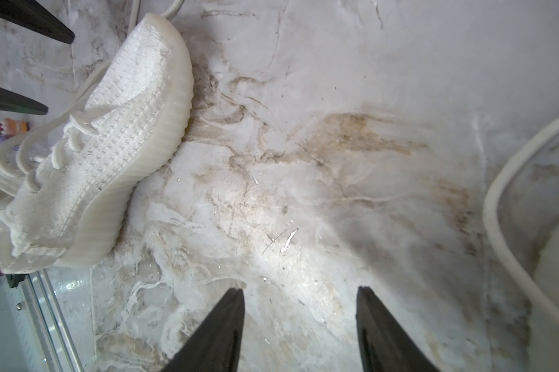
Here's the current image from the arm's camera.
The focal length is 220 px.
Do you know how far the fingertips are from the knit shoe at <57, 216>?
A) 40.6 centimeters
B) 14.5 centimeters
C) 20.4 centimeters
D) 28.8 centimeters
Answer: C
